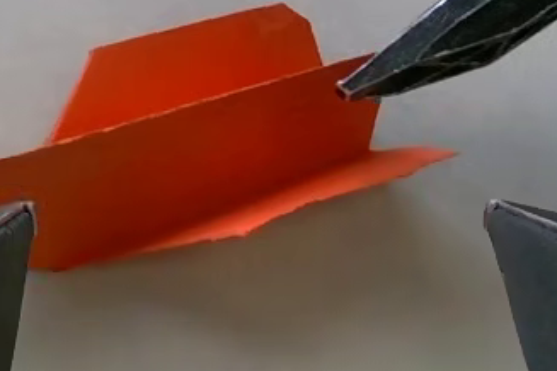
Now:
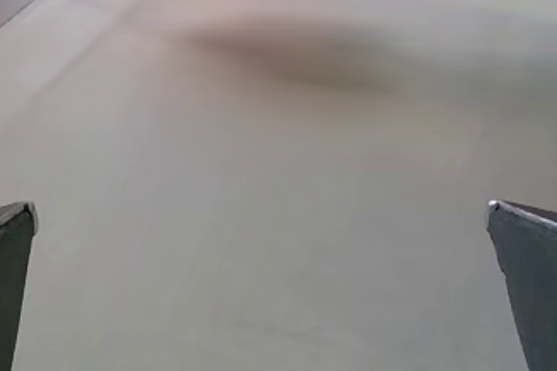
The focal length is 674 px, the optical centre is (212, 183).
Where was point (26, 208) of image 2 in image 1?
on the gripper
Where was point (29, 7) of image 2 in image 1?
out of view
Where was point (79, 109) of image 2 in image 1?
out of view
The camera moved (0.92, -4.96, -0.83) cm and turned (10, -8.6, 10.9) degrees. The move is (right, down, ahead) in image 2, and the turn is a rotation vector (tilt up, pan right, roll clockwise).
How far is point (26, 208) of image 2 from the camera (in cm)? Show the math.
Same point in image 1: it moves with the camera, so can't triangulate
Depth ≈ 10.1 cm
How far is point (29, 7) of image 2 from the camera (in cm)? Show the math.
Same point in image 1: out of view, so can't triangulate
Depth ≈ 39.0 cm
